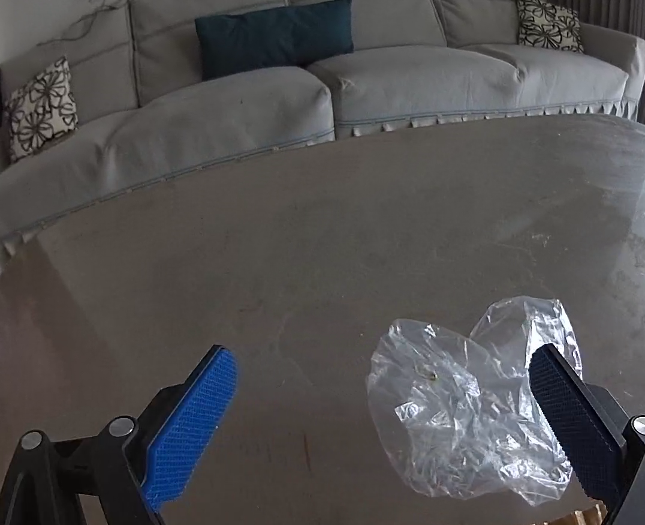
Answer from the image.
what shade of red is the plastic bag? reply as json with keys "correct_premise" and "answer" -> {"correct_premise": false, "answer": "the plastic bag isn't red, it's clear"}
From where this photo was taken, how far away is the spot at x=428, y=105, in meters? Return JSON. -> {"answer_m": 1.091}
Please report the distance between the lens and the grey sofa at x=289, y=101. [meters] Return JSON. -> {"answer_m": 1.012}
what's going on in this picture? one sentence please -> a gripper with two padded fingers is held over a smooth grey-brown surface with a crumpled clear plastic bag on it, and there's a couch with cushions in the background.
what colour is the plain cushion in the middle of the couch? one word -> teal
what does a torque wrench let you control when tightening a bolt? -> how much torque is applied
